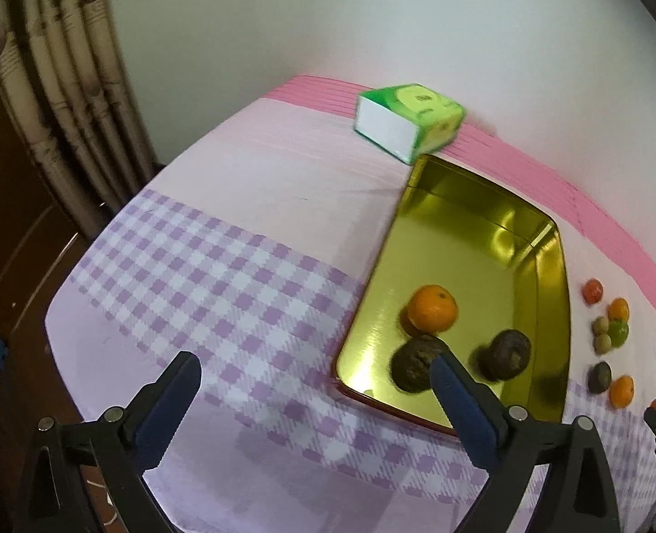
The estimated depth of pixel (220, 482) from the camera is 5.4 in.
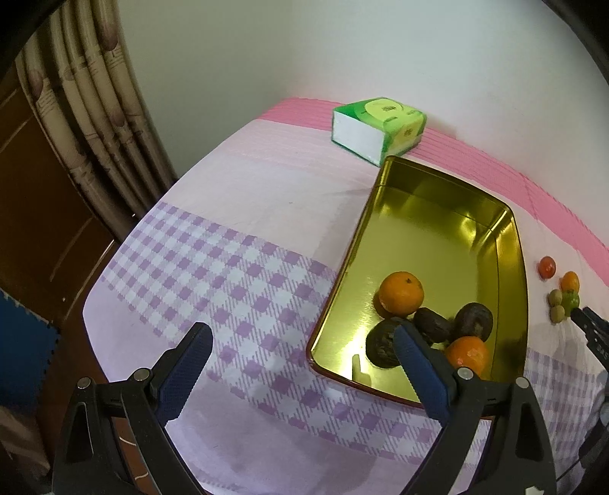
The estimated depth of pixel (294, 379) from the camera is 6.6 in.
